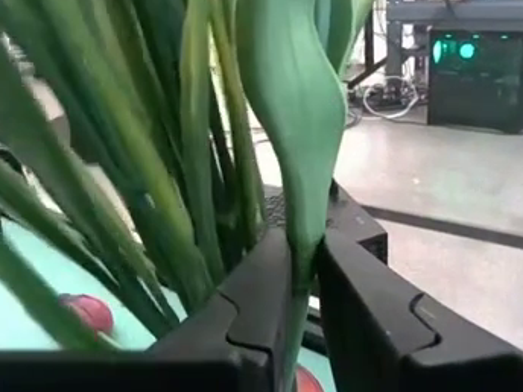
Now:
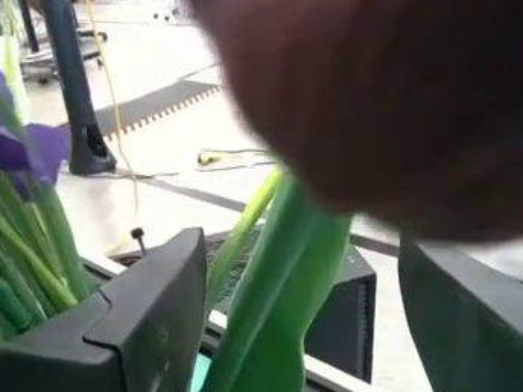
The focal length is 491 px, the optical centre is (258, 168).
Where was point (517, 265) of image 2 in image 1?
out of view
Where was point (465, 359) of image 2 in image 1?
on the gripper
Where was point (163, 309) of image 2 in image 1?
on the gripper
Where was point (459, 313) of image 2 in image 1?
on the gripper
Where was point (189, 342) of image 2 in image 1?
on the gripper
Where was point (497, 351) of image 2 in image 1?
on the gripper
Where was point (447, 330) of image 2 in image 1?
on the gripper
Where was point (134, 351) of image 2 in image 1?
on the gripper
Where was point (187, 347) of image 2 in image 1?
on the gripper
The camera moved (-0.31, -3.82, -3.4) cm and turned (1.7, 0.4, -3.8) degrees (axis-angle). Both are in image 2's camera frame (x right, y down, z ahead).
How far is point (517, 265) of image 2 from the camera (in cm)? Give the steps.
Match in image 1: out of view, so can't triangulate
Depth by eye ≈ 174.0 cm
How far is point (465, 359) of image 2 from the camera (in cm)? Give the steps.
Match in image 1: it moves with the camera, so can't triangulate
Depth by eye ≈ 7.8 cm
